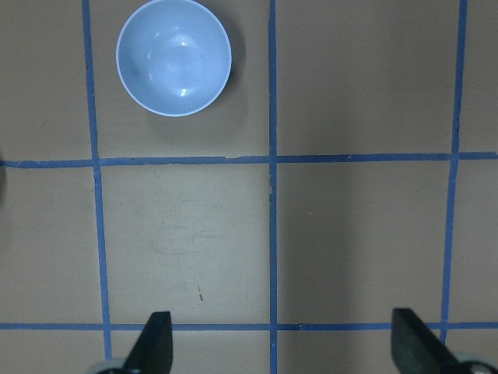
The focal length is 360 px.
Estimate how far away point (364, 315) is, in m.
0.511
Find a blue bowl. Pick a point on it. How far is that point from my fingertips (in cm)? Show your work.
Where the fingertips would meet: at (279, 318), depth ≈ 16.0 cm
Blue bowl: at (173, 54), depth ≈ 46.4 cm
Forward = object depth - fingertip depth = 46.4 - 16.0 = 30.4 cm
Right of the fingertips ≈ -11.2 cm
Down from the fingertips ≈ -23.0 cm
Total distance = sqrt(forward^2 + right^2 + down^2) = sqrt(30.4^2 + (-11.2)^2 + (-23.0)^2) = 39.7 cm
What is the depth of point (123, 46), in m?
0.425
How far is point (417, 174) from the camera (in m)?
0.484
